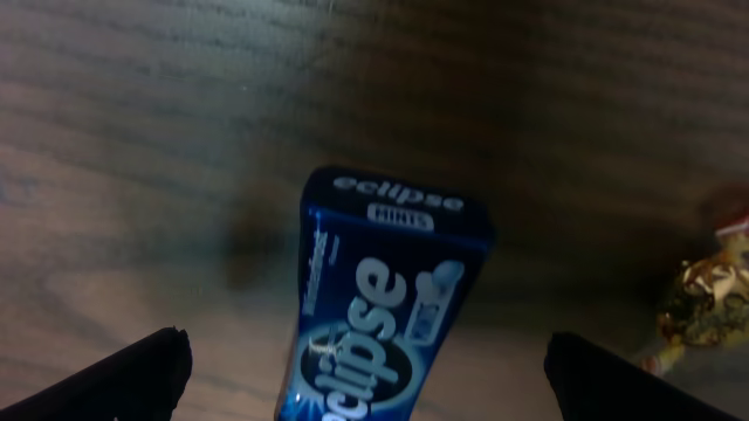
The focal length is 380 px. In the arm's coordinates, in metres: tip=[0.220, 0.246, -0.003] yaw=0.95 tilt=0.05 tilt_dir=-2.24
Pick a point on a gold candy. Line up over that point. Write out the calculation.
Gold candy: pixel (702, 297)
Spot straight below the gripper: (373, 331)
Offset right in the image: about 0.075 m
Offset up in the image: about 0.018 m
Image right, in the arm's axes = (cos(yaw), sin(yaw)) = (cos(0.95), sin(0.95)) = (0.582, 0.813)
Image up, in the arm's axes = (-sin(yaw), cos(yaw)) = (-0.813, 0.582)
Move = offset right * image right + offset up * image up = 0.075 * (0.582, 0.813) + 0.018 * (-0.813, 0.582) = (0.029, 0.071) m
Target = tip + move = (0.220, 0.246) + (0.029, 0.071) = (0.249, 0.317) m
Distance to move = sqrt(0.029^2 + 0.071^2) = 0.077 m
Already lined up (within 0.02 m)? 0.077 >= 0.02, so no
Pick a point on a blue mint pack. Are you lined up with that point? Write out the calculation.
Blue mint pack: pixel (386, 316)
Spot straight below the gripper: (373, 331)
Offset right in the image: about 0.004 m
Offset up in the image: about 0.017 m
Image right, in the arm's axes = (cos(yaw), sin(yaw)) = (cos(0.95), sin(0.95)) = (0.582, 0.813)
Image up, in the arm's axes = (-sin(yaw), cos(yaw)) = (-0.813, 0.582)
Move = offset right * image right + offset up * image up = 0.004 * (0.582, 0.813) + 0.017 * (-0.813, 0.582) = (-0.011, 0.013) m
Target = tip + move = (0.220, 0.246) + (-0.011, 0.013) = (0.209, 0.259) m
Distance to move = sqrt((-0.011)^2 + 0.013^2) = 0.017 m
Lined up (within 0.02 m)? 0.017 < 0.02, so yes
